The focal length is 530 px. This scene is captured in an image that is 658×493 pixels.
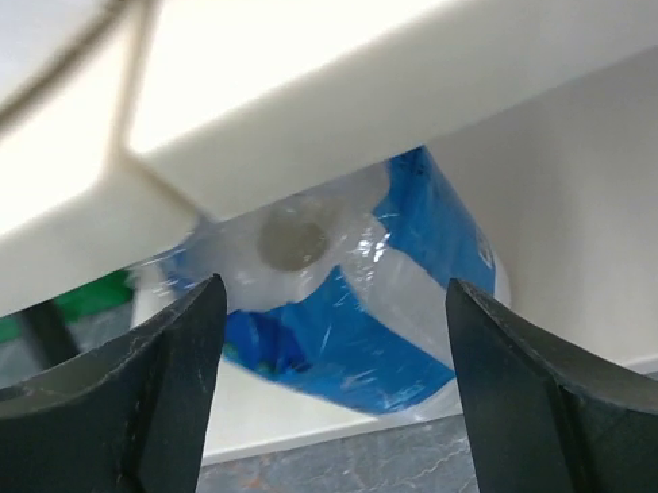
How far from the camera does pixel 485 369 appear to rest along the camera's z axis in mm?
113

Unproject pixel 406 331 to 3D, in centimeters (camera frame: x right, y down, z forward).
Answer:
(2.5, 2.8, 17.4)

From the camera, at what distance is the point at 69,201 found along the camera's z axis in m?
0.088

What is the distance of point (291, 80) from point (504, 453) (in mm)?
80

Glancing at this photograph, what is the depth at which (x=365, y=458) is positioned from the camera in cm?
28.5

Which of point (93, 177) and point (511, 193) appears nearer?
point (93, 177)

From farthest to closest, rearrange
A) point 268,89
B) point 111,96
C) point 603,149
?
point 603,149
point 111,96
point 268,89

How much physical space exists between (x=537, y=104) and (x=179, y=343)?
0.249 meters

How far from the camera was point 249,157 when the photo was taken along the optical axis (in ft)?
0.263

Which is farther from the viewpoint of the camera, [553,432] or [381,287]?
[381,287]

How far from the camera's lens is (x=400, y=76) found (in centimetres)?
6.9

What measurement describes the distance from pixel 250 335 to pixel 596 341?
151mm

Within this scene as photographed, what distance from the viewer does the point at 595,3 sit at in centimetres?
6.1

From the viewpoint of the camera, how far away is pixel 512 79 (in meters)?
0.071

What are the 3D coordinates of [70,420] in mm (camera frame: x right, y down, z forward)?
(-32, 22, 67)

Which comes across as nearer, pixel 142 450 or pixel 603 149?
pixel 142 450

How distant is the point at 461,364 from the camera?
0.135 m

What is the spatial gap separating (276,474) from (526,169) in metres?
0.220

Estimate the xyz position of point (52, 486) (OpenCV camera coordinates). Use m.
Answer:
(-0.032, 0.028, 0.063)

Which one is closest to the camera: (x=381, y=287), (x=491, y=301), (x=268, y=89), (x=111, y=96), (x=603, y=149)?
(x=268, y=89)

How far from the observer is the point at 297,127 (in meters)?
0.076

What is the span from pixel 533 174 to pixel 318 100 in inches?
8.95

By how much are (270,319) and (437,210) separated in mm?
64
